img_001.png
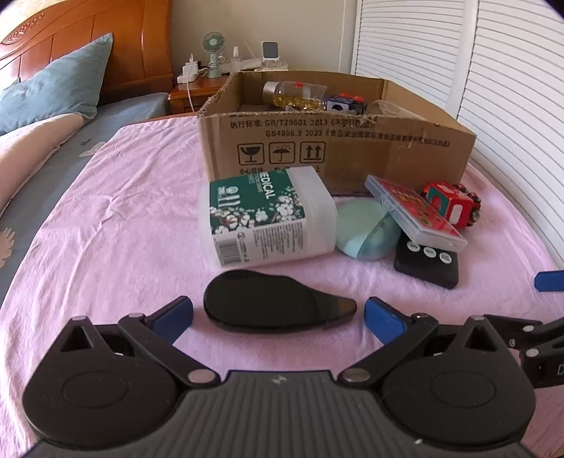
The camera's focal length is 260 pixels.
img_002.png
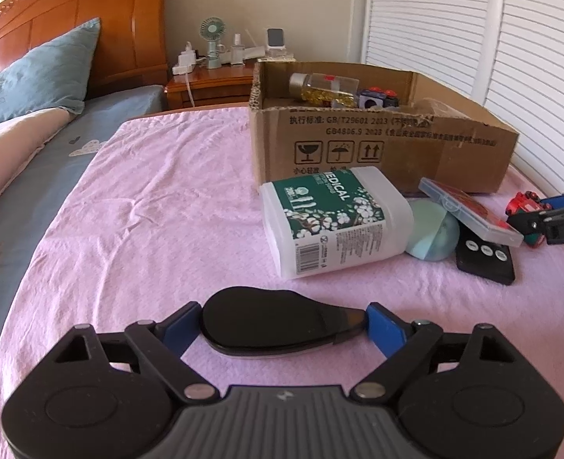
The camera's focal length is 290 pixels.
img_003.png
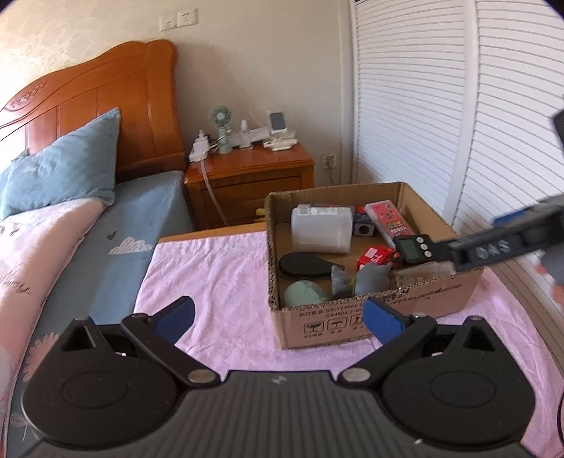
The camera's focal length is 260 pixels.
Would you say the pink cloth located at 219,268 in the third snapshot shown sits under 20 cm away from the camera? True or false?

false

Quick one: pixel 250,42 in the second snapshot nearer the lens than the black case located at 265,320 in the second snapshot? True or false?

false

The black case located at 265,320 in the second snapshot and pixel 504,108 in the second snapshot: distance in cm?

Between the black case located at 265,320 in the second snapshot and pixel 504,108 in the second snapshot, the distance is 65.3 cm.

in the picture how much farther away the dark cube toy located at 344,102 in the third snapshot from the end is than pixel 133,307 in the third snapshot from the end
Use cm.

From the viewpoint, the dark cube toy located at 344,102 in the third snapshot from the end is farther than pixel 133,307 in the third snapshot from the end by approximately 17.3 cm.

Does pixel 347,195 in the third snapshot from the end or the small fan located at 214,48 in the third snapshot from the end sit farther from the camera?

As for pixel 347,195 in the third snapshot from the end and the small fan located at 214,48 in the third snapshot from the end, the farther away is the small fan located at 214,48 in the third snapshot from the end.

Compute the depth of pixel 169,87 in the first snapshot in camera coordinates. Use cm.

From where the picture was taken, pixel 169,87 in the first snapshot is about 86.3 cm away.

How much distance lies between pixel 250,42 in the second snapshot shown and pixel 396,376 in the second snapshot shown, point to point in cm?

The vector from pixel 250,42 in the second snapshot shown to pixel 396,376 in the second snapshot shown has a length of 128.4 cm.

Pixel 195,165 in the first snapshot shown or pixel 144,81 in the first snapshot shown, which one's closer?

Between pixel 195,165 in the first snapshot shown and pixel 144,81 in the first snapshot shown, the nearer to the camera turns out to be pixel 195,165 in the first snapshot shown.

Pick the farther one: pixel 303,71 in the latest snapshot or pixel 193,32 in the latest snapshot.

Comparing pixel 193,32 in the latest snapshot and pixel 303,71 in the latest snapshot, the more distant object is pixel 303,71 in the latest snapshot.

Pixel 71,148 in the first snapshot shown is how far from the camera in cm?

The camera's distance to pixel 71,148 in the first snapshot shown comes out to 53.4 cm.

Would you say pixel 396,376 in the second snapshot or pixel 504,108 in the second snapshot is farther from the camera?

Of pixel 396,376 in the second snapshot and pixel 504,108 in the second snapshot, the more distant from the viewpoint is pixel 504,108 in the second snapshot.

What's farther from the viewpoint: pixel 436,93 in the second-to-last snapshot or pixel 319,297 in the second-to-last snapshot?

Looking at pixel 436,93 in the second-to-last snapshot and pixel 319,297 in the second-to-last snapshot, the one further back is pixel 436,93 in the second-to-last snapshot.

